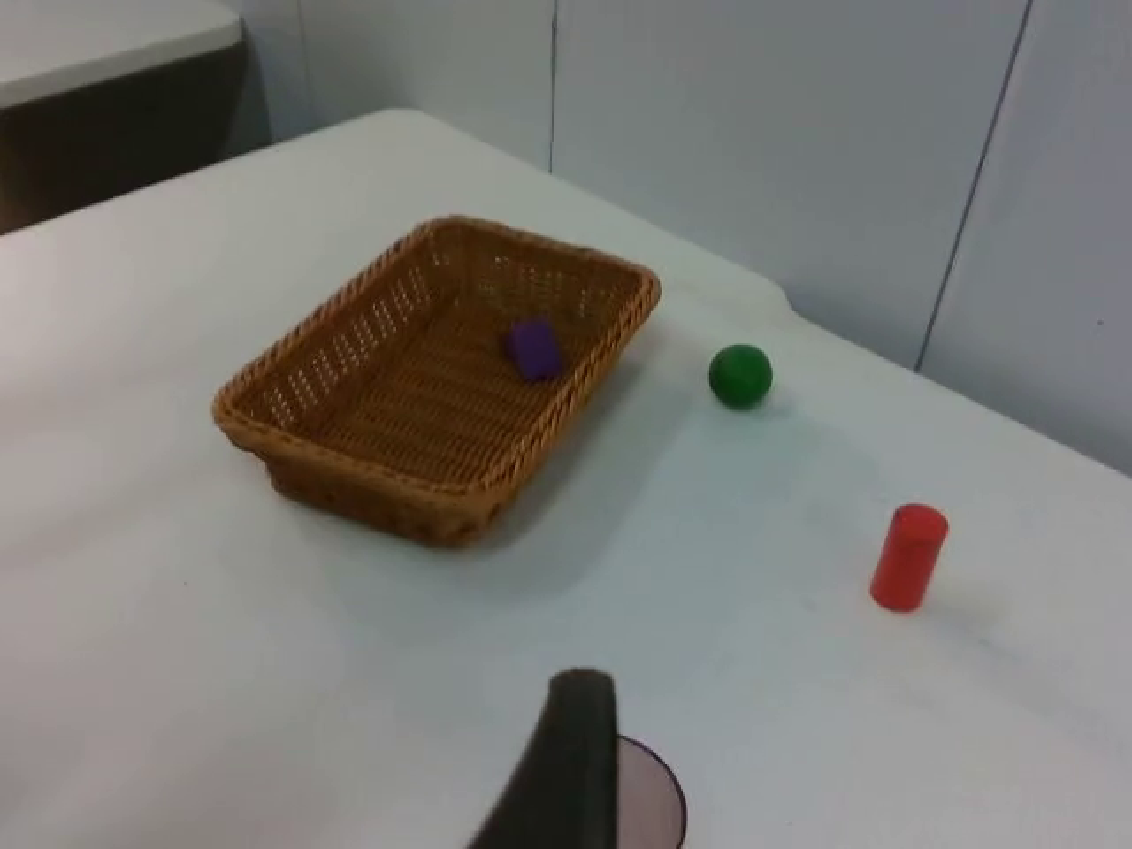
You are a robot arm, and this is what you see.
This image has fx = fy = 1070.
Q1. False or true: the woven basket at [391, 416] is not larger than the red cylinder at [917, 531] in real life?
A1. false

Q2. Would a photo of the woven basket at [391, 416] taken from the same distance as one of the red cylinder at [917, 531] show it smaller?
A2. no

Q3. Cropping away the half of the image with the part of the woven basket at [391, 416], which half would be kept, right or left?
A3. right

